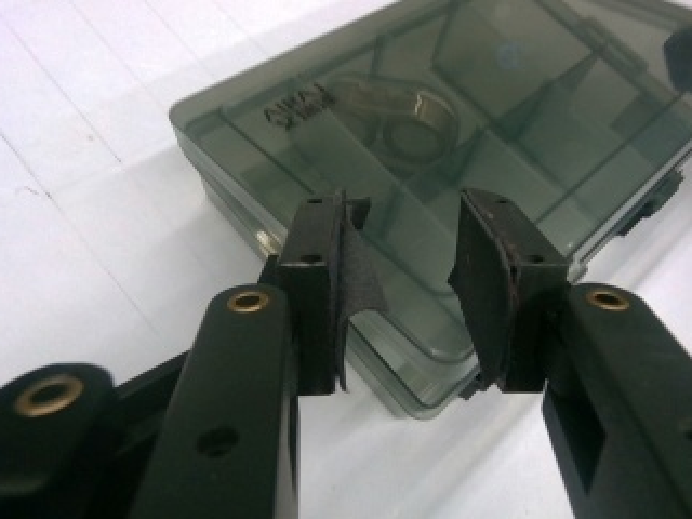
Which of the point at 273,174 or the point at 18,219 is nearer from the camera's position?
the point at 273,174

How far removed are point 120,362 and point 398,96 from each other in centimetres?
14.7

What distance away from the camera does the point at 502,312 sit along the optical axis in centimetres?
8.3

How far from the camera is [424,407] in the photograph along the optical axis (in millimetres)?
140

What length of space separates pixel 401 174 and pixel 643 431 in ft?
0.441

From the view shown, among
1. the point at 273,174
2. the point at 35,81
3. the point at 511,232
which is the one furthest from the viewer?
the point at 35,81

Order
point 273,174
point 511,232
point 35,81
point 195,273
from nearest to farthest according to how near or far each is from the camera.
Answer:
point 511,232 < point 273,174 < point 195,273 < point 35,81

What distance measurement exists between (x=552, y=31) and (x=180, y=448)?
243 mm

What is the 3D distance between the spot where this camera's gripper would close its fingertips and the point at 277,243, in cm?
6.1

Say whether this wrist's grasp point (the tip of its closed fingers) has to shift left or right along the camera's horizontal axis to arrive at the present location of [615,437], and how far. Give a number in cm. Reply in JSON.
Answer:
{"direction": "right", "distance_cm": 2.1}

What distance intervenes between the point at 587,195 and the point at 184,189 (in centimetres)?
16.6

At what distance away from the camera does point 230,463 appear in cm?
5.0

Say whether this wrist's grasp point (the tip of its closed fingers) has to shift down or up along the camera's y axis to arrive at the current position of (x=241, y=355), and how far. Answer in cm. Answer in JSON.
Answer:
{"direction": "down", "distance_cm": 1.8}

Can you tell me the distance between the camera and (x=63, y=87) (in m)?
0.221

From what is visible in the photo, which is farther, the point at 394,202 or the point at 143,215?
the point at 143,215

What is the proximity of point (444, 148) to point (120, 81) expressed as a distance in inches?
6.14

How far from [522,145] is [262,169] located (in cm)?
10.5

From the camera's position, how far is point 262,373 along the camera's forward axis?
0.206 feet

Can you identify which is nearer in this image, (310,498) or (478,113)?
(310,498)

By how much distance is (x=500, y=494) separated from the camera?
170mm

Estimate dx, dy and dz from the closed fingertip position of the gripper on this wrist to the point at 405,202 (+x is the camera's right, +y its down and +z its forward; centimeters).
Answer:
(0.9, -1.6, 6.1)

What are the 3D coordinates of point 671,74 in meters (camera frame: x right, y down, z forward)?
(0.153, -0.087, 0.209)

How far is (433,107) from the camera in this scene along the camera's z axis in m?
0.192

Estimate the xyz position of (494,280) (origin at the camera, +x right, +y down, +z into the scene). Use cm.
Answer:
(2.8, 0.4, 8.7)

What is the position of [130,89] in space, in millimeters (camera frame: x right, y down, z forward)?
(-100, -79, 226)

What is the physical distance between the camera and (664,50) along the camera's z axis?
0.698ft

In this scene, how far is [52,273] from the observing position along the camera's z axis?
18.6 cm
